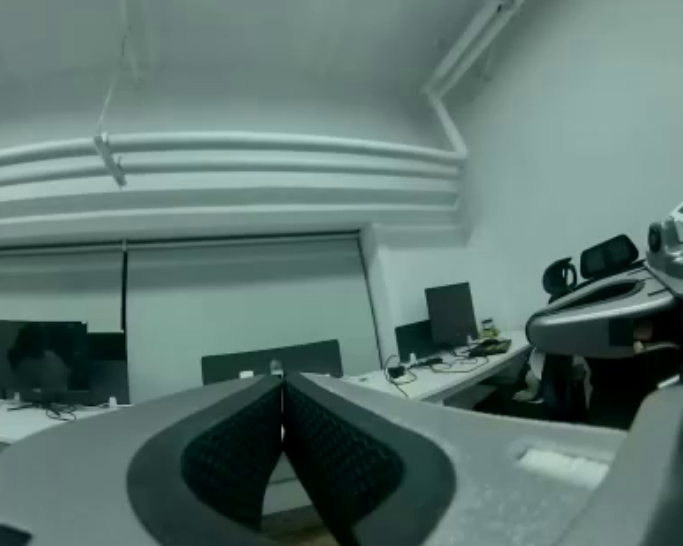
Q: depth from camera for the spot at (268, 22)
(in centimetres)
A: 142.8 centimetres
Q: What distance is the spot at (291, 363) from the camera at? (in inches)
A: 58.2 inches
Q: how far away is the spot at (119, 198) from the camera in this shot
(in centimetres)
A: 123.1 centimetres
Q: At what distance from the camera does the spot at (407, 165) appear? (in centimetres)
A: 177.2 centimetres
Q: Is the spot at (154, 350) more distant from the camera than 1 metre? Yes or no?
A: yes
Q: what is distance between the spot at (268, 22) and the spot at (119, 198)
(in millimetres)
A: 1680 millimetres
